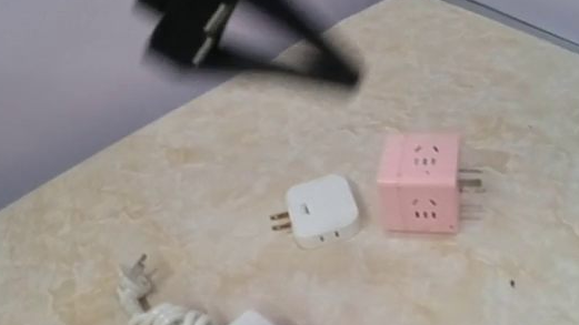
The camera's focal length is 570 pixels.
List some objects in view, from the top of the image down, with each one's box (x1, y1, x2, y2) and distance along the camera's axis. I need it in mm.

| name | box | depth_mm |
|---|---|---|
| pink cube socket | [378, 133, 460, 233] | 411 |
| white plug adapter | [271, 174, 360, 248] | 471 |

